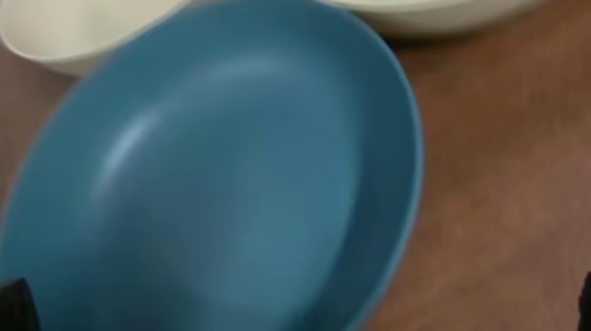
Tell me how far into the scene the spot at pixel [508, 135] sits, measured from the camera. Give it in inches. ~9 in
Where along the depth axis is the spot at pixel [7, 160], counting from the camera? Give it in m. ~0.36 m
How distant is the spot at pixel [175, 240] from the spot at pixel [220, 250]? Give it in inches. ~1 in
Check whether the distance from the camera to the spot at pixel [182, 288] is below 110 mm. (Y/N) N
